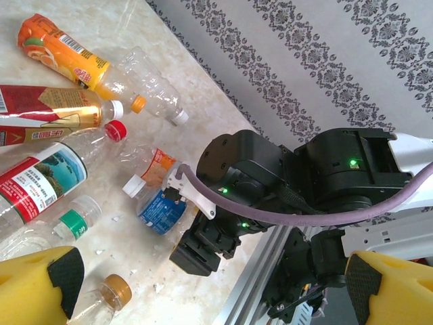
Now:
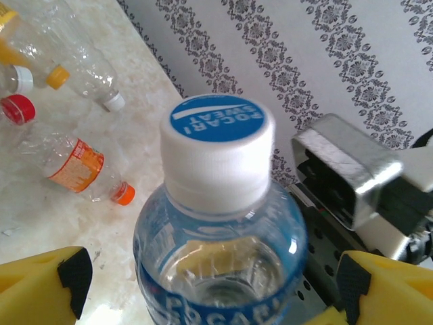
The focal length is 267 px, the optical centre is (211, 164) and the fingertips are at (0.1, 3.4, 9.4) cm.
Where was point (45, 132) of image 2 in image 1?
[134, 145]
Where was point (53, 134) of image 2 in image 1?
[140, 145]
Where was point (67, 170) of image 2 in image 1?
[151, 172]
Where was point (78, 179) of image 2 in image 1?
[159, 178]
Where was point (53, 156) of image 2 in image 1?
[141, 162]
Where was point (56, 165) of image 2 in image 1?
[143, 168]
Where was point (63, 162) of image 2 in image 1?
[148, 166]
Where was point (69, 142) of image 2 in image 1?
[151, 151]
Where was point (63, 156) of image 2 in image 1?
[147, 161]
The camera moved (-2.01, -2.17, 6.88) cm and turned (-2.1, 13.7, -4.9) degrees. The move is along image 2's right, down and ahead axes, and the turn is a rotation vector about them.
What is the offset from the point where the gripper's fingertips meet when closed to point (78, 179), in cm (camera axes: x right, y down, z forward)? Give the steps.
Same point in image 1: (159, 178)
Lens distortion: small
Without the rotation = (159, 178) rotated by (2.1, -13.7, 4.9) degrees = (88, 161)
Shift in y = 161 - 179 = -18 px
Pixels from centre = 161 - 164 = -3 px
Depth = (focal length × move down - pixels from centre × move ahead) / shift = (267 × (-2.17) - (-3) × 6.88) / (-18) = (-579.39 - (-20.64)) / (-18) = -558.75 / (-18) = 31.0 cm
Right of the camera ≈ -15.6 cm
Down from the camera ≈ 1.8 cm
Offset = (right, down, depth) - fingertips = (-15.6, 1.8, 31.0) - (0.1, 3.4, 9.4) = (-15.7, -1.6, 21.6) cm
Is that point where the fingertips would close? no
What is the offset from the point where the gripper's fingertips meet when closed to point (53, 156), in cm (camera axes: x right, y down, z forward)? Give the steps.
Same point in image 1: (141, 162)
Lens distortion: small
Without the rotation = (141, 162) rotated by (2.1, -13.7, 4.9) degrees = (68, 142)
Shift in x = 68 - 53 = 15 px
Pixels from centre = 68 - 211 = -143 px
Depth = (focal length × move right - pixels from centre × move ahead) / shift = (267 × (-2.01) - (-143) × 6.88) / 15 = (-536.67 - (-983.84)) / 15 = 447.17 / 15 = 29.8 cm
Right of the camera ≈ -17.9 cm
Down from the camera ≈ -0.9 cm
Offset = (right, down, depth) - fingertips = (-17.9, -0.9, 29.8) - (0.1, 3.4, 9.4) = (-18.0, -4.3, 20.4) cm
Is that point where the fingertips would close? no
